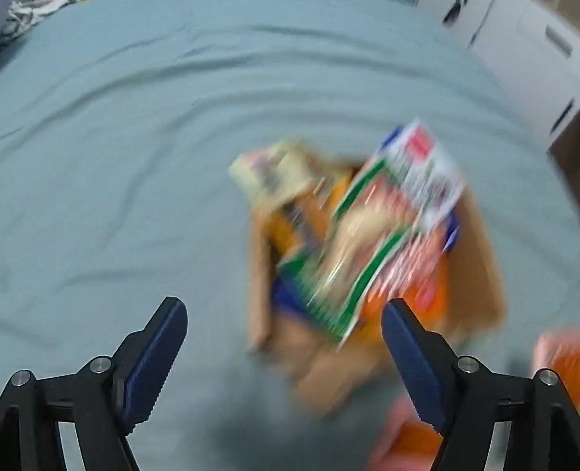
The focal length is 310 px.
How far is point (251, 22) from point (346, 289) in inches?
20.33

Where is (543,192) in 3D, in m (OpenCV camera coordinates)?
(0.406, -0.062, 0.366)

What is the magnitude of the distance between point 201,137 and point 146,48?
25.0 cm

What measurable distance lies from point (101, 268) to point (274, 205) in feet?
0.534

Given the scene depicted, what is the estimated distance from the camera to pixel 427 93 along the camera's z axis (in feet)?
1.383

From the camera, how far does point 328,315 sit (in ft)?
0.554

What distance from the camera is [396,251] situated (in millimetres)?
187

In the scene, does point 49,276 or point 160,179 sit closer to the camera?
point 49,276

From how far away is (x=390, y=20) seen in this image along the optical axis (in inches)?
22.63

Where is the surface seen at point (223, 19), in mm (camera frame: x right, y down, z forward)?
(-122, -398, 461)

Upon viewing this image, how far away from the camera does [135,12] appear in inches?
18.43

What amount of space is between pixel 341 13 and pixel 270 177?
1.875 feet

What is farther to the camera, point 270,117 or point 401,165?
point 270,117

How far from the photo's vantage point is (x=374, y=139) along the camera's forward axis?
345mm

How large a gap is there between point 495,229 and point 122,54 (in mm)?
593

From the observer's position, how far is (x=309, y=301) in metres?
0.172

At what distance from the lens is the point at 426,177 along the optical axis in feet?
0.691

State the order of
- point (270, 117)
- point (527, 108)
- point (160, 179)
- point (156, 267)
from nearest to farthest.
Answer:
point (156, 267) → point (160, 179) → point (270, 117) → point (527, 108)

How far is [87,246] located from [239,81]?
0.909 ft

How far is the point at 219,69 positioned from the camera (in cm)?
37.6

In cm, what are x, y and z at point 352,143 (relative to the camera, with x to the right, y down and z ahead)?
(7.2, -10.4, 33.6)

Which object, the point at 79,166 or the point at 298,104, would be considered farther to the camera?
the point at 298,104

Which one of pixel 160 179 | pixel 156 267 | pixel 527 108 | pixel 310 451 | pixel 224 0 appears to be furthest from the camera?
pixel 527 108
